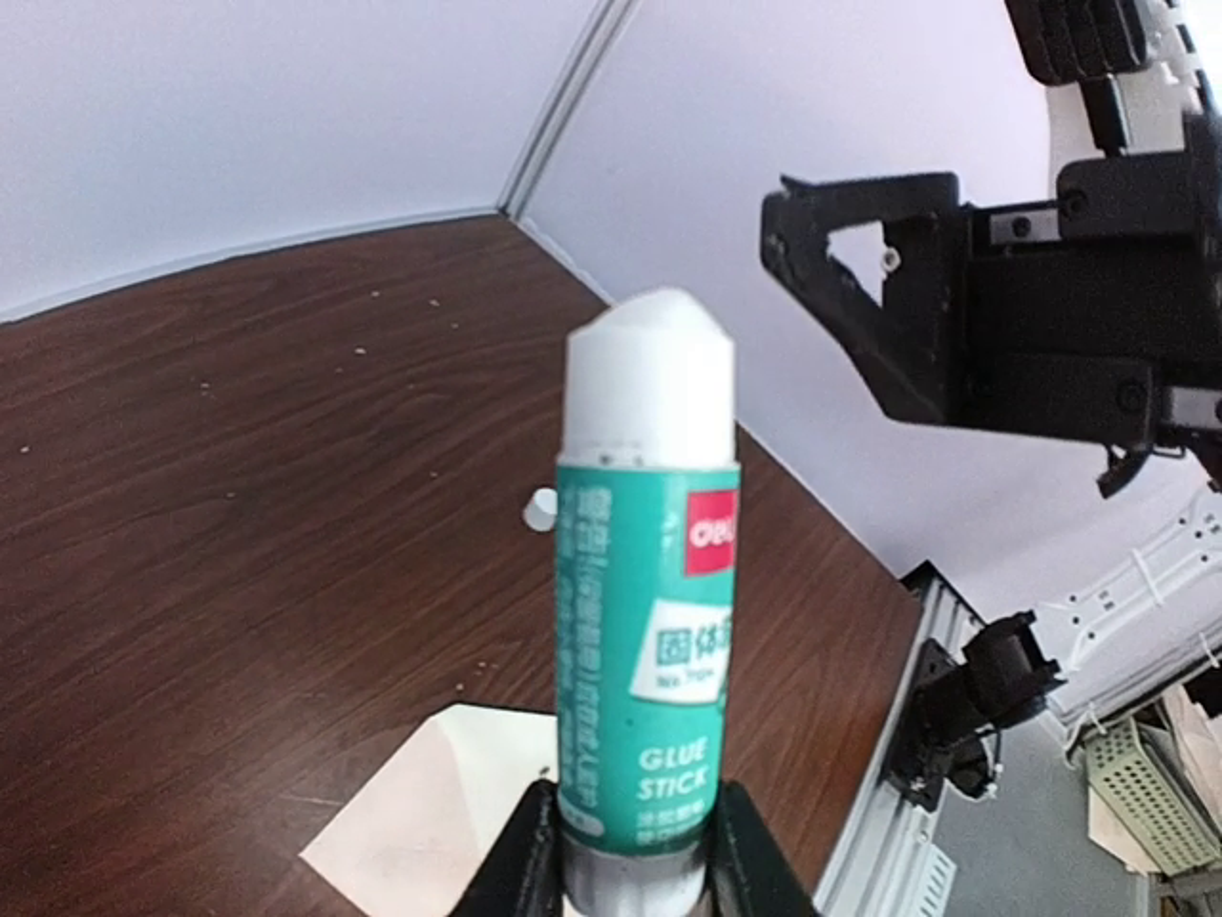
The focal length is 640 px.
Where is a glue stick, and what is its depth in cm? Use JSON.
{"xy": [646, 476], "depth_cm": 7.0}
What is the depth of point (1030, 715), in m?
0.429
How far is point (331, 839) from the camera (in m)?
0.267
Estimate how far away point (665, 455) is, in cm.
7.0
